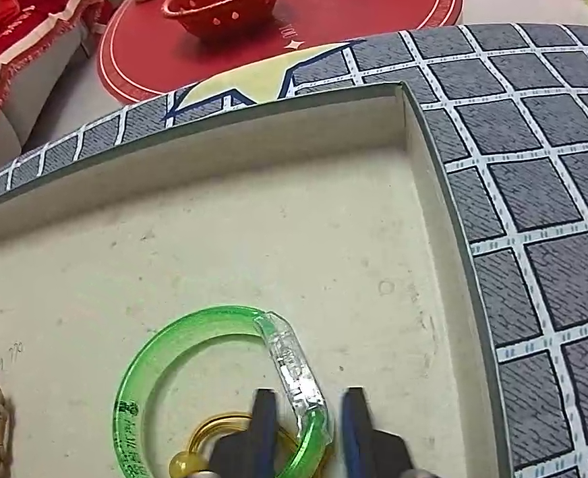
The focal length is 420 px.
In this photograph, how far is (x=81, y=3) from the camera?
1577 mm

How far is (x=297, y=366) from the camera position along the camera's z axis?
12.2cm

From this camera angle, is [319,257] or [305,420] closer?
[305,420]

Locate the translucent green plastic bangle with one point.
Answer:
(210,398)

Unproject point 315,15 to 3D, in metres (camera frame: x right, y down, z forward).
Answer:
(0.028, -0.325, 0.536)

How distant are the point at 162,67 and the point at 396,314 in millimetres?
555

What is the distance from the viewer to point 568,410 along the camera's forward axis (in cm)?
10.9

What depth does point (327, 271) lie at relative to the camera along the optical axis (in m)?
0.159

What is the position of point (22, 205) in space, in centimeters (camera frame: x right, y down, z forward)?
(-16.1, -2.6, 21.0)

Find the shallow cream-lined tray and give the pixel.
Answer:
(196,156)

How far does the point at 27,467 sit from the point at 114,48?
748 mm

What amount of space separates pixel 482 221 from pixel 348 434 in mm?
105

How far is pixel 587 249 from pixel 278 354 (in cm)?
13.0

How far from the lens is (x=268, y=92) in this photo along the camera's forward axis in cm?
24.1

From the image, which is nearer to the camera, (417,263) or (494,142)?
(417,263)

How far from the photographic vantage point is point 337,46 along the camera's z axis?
0.248m

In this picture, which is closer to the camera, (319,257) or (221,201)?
(319,257)

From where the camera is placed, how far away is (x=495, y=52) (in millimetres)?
219

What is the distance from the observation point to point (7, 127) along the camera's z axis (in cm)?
110.6
